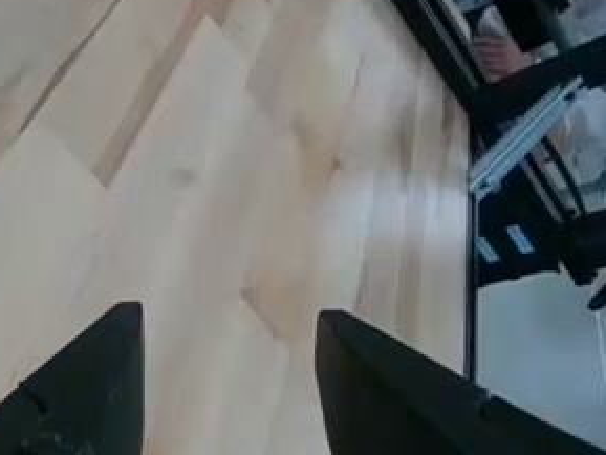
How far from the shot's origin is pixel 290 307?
36.9 cm

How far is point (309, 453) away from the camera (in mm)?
345

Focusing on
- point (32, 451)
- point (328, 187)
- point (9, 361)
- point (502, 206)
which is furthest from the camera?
point (502, 206)

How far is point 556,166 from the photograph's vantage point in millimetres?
882

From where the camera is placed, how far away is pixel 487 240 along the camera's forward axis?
846 millimetres

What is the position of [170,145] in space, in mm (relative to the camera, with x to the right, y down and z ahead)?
(-65, -40, 325)

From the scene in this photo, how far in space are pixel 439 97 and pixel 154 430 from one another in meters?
0.51

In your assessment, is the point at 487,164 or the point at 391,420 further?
the point at 487,164

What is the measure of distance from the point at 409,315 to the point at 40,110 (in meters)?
0.31

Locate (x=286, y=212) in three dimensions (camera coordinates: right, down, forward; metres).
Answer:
(-0.011, -0.008, 0.394)

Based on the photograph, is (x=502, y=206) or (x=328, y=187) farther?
(x=502, y=206)

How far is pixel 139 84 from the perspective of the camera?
318 mm

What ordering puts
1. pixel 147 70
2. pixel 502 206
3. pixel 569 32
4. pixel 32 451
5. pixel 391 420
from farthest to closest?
pixel 569 32 > pixel 502 206 > pixel 147 70 > pixel 391 420 > pixel 32 451

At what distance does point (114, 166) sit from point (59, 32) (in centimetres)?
6.4

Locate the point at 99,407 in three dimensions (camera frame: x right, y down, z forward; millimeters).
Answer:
(-21, 19, 68)

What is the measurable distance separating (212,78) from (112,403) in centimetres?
32.0

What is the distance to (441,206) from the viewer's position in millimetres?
603

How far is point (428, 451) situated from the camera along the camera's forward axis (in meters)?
0.07

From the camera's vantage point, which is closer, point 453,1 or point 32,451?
point 32,451

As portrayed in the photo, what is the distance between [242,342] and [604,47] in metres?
0.52

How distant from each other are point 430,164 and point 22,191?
1.416 feet

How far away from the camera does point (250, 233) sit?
0.36 metres

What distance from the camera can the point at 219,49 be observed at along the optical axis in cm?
38.8
